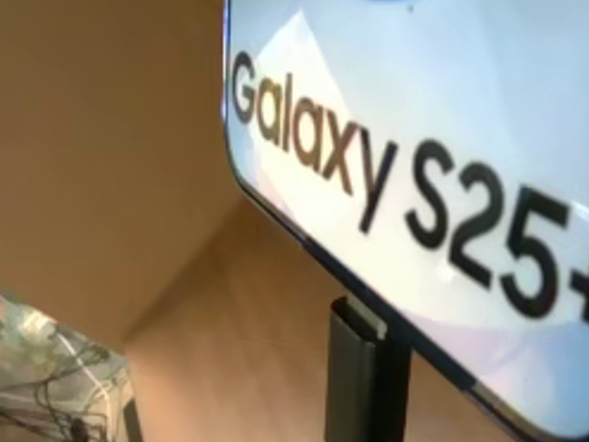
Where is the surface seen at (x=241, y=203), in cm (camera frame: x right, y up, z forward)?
(-6.0, 2.0, 90.6)

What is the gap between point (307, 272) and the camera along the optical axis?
73.4 centimetres

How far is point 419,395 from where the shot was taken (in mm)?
544

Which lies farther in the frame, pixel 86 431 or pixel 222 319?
pixel 86 431

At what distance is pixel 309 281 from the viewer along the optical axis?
0.726 metres

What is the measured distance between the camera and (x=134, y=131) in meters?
0.839

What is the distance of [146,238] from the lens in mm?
902

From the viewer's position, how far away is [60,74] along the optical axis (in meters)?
0.795

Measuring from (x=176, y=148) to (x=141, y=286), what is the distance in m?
0.179

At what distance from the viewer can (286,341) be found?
2.291ft

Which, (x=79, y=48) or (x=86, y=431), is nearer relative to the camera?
(x=79, y=48)

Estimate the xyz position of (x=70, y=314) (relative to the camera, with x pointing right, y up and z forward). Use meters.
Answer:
(-0.259, -0.110, 0.925)

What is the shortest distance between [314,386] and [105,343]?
1.316 feet

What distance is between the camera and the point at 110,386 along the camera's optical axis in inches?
106.66

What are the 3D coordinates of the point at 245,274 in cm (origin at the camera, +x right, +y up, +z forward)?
(-4.9, -5.6, 81.5)

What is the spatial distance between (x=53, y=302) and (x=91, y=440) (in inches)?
76.04

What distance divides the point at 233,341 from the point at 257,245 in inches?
4.61

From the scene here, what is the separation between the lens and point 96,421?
270.6cm

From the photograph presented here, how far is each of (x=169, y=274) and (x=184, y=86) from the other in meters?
0.231

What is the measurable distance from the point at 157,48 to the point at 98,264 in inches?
10.28
